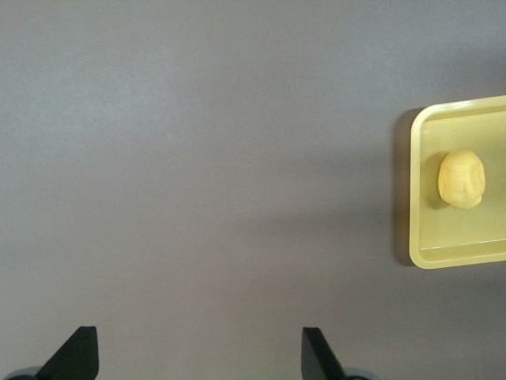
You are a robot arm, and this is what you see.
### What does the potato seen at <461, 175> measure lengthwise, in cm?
Probably 8.5 centimeters.

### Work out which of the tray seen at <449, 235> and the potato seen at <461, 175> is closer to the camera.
The potato is in front.

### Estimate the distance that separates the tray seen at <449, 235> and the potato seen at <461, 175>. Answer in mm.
Straight line: 124 millimeters.

